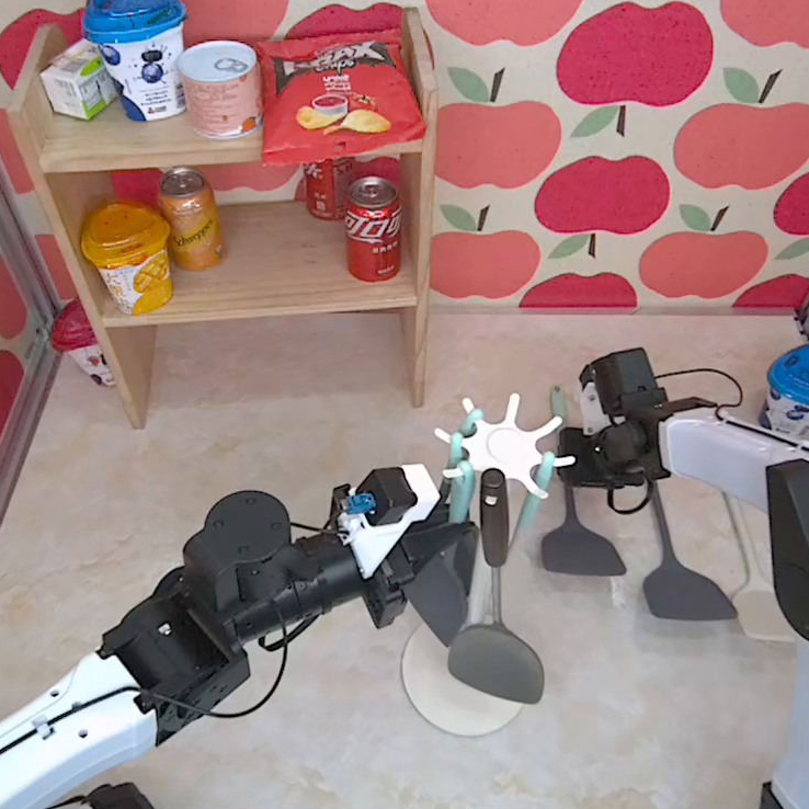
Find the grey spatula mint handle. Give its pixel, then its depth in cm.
(673, 592), 92.5 cm
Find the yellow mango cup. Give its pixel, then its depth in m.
(136, 272), 0.884 m
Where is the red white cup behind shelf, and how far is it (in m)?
(72, 333), 1.070 m
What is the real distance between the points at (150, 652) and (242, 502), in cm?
11.8
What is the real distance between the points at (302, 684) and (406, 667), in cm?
11.5
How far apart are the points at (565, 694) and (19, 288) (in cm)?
94.7
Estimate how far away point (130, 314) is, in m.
0.932
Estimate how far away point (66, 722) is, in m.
0.493
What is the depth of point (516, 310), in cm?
128.2
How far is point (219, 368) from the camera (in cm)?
117.3
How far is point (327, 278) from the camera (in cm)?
97.7
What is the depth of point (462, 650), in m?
0.799
